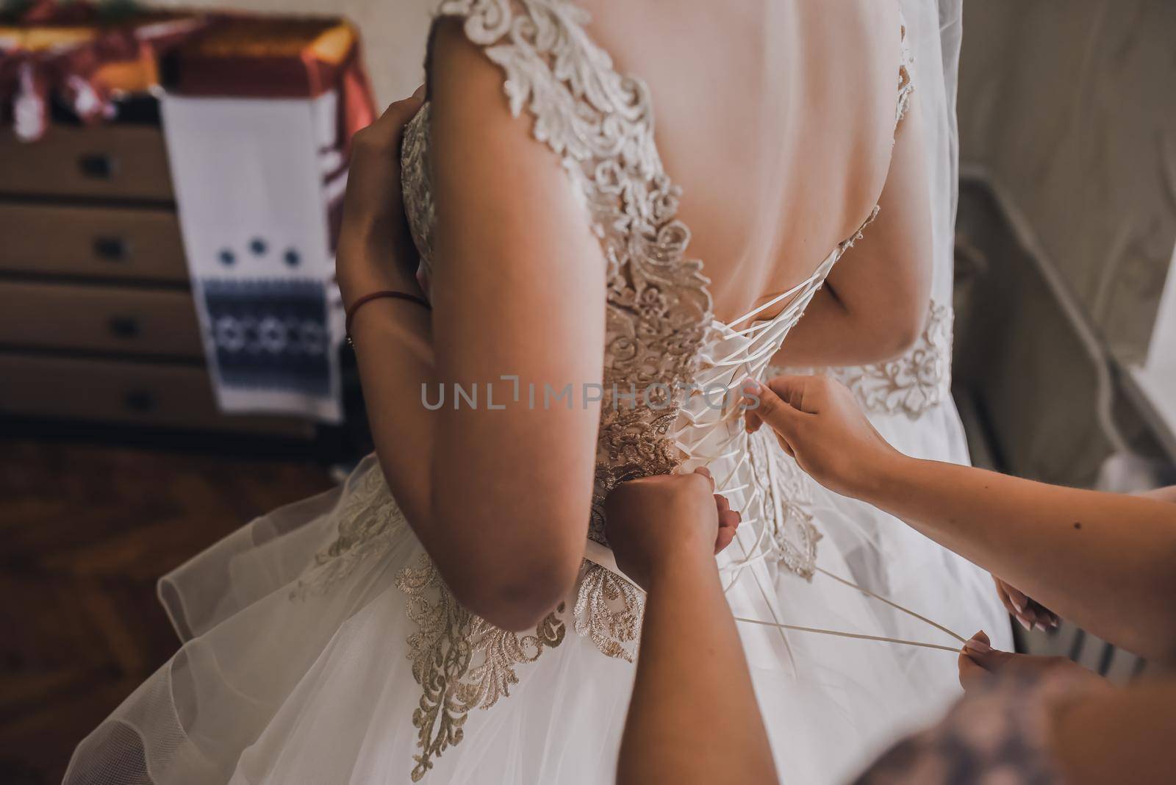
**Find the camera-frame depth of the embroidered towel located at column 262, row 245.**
~1.98 metres.

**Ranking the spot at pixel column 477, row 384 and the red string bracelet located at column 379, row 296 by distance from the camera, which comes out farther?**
The red string bracelet located at column 379, row 296.

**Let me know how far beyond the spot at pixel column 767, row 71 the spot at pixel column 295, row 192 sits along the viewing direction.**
~1.25 metres.

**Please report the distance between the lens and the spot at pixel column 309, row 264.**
~1.99 metres.

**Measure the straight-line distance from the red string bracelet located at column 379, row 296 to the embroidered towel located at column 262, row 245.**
~1.29 metres.

